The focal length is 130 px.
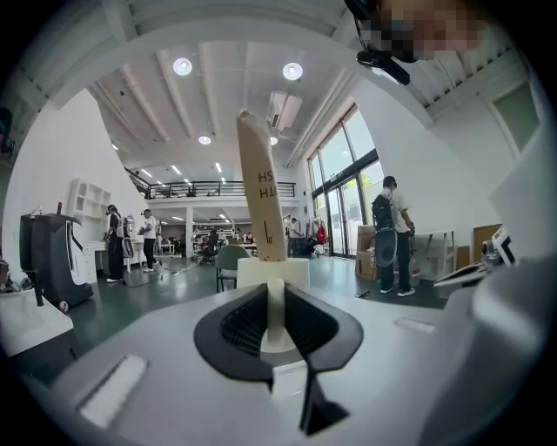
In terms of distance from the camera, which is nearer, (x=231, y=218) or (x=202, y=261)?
(x=202, y=261)

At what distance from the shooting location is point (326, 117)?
3751 millimetres

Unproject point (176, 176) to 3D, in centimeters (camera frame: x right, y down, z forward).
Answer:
(-640.6, -284.6, 722.8)

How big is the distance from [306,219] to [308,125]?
3.951 metres

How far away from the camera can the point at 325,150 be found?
4732 mm

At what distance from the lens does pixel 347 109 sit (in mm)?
3153

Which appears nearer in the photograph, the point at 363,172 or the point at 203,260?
the point at 363,172

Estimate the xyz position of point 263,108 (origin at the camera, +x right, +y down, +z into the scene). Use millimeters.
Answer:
(-444, -4646, 4502)

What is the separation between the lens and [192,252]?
5295 mm

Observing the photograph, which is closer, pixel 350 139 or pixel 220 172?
pixel 350 139

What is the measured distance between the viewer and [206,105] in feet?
13.717

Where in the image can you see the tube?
(260, 196)

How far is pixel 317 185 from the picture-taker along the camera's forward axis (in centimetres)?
554.1

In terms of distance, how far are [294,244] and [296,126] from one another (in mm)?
5519

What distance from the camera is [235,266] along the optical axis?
130.9 cm

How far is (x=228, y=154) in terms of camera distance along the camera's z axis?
6420 millimetres

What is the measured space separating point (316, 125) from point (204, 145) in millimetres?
5655

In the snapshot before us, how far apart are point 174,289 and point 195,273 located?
4.109ft

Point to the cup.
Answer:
(272, 271)
